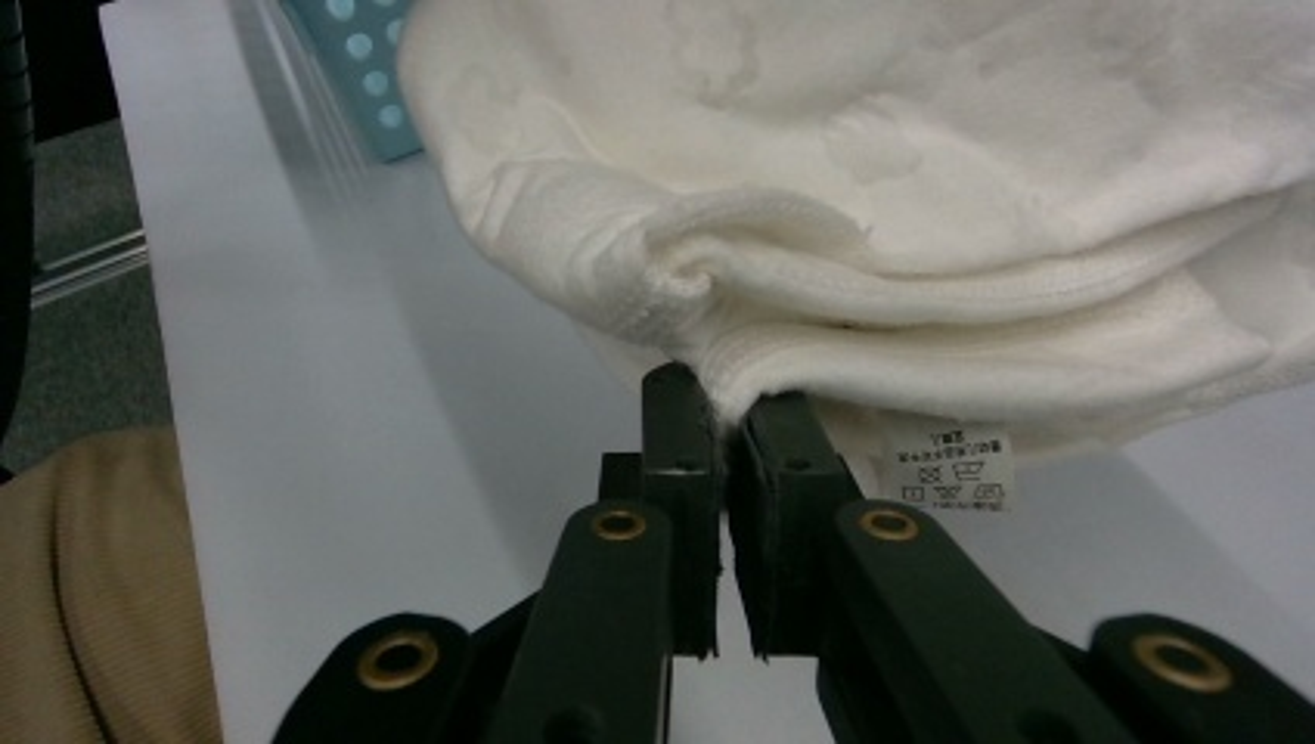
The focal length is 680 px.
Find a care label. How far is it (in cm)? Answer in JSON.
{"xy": [947, 457], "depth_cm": 11.5}
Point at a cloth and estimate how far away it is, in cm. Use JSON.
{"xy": [705, 209], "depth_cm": 9.2}
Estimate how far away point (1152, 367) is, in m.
0.112
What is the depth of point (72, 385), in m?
1.028
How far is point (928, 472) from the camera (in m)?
0.116
